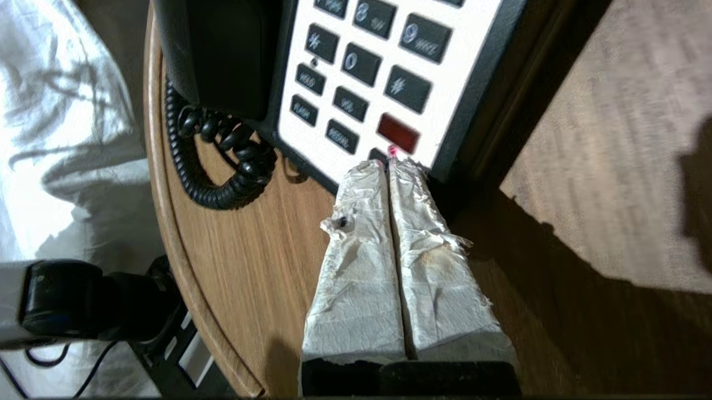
How much is the distance from the surface at (x=433, y=210) to the surface at (x=656, y=213)? [centimeters] Digits only.
7
How far off is the surface at (x=5, y=286) from whoever took this picture? [centimeters] Digits only.
40
Where along the depth axis is the surface at (x=186, y=210), counting from the camera? [centimeters] Digits only.
30
